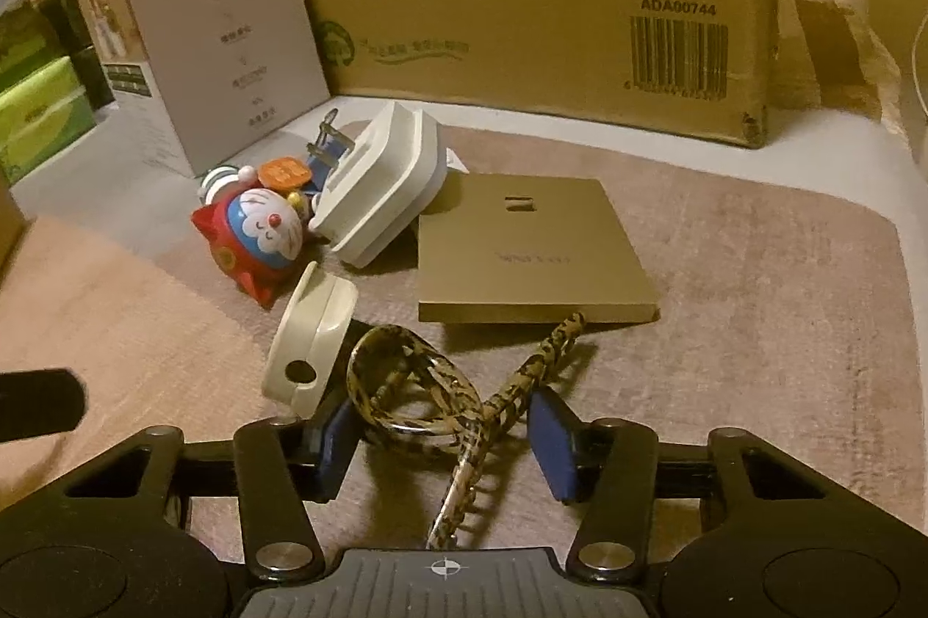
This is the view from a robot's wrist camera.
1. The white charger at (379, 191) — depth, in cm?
21.7 centimetres
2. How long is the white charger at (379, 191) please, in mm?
74 millimetres
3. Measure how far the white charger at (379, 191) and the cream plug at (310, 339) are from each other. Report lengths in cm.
7.8 centimetres
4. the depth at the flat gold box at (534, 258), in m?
0.204 metres
